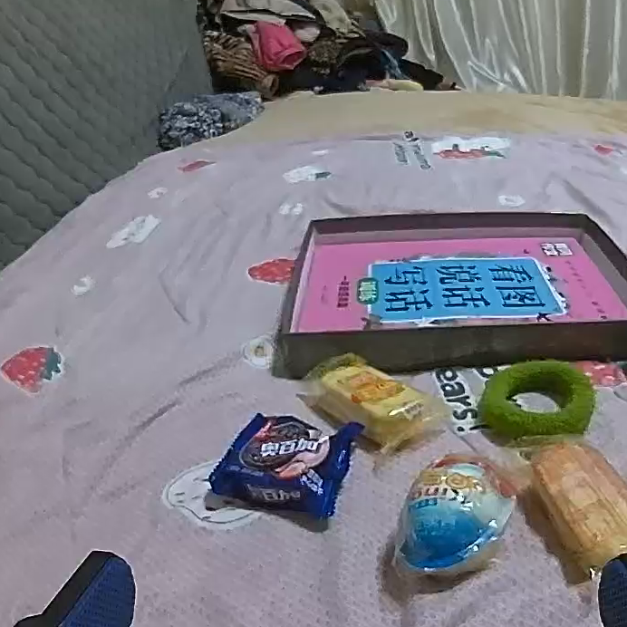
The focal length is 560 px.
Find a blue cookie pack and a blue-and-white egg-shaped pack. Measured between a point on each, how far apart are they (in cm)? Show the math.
Blue cookie pack: pixel (285, 467), depth ~ 29.9 cm
Blue-and-white egg-shaped pack: pixel (455, 527), depth ~ 23.9 cm
Gap across the image ~ 8.5 cm
Depth gap = 29.9 - 23.9 = 6.0 cm
Total distance = sqrt(gap across the image**2 + depth gap**2) = sqrt(8.5**2 + 6.0**2) = 10.4 cm
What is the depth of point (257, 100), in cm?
143.9
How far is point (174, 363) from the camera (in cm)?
42.2
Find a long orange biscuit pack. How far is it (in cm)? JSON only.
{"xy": [589, 504], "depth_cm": 25.4}
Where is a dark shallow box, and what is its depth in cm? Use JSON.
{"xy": [443, 355], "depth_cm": 41.4}
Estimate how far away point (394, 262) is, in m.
0.55
